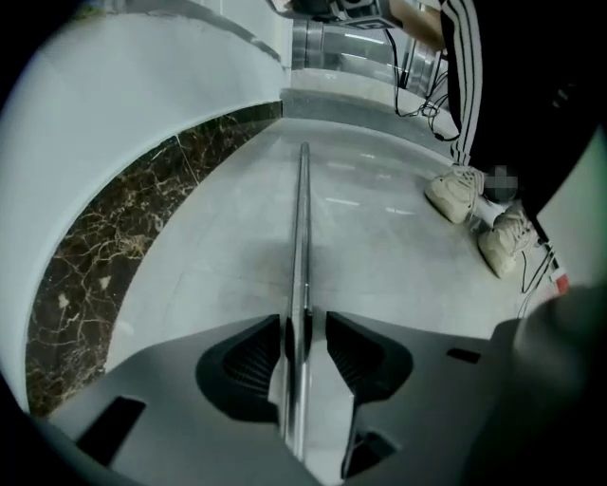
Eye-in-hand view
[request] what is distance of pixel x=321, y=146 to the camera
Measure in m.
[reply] 0.380 m.
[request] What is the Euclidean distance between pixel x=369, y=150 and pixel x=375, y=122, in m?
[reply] 0.494 m.
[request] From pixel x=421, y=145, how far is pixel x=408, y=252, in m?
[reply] 0.984 m.
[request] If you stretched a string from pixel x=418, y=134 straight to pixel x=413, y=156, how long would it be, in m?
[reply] 0.427 m.
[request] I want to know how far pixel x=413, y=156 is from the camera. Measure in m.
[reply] 0.450 m.
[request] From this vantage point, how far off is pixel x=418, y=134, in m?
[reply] 0.603 m.
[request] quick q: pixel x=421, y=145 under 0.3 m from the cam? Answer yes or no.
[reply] No.
